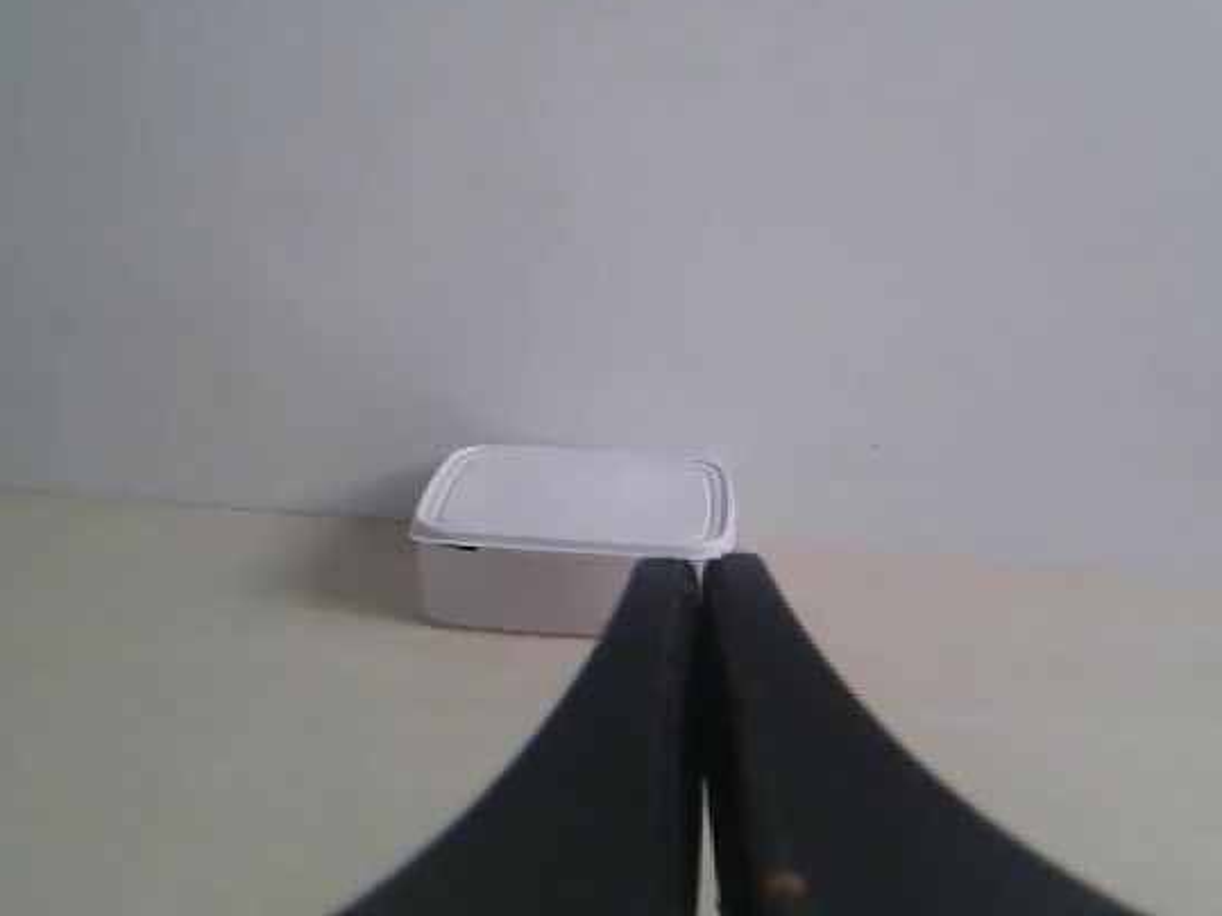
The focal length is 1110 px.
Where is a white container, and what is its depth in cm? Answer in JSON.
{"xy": [531, 536], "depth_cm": 63.0}
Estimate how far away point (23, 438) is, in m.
0.777
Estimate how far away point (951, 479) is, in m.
0.748
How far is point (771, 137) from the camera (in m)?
0.676
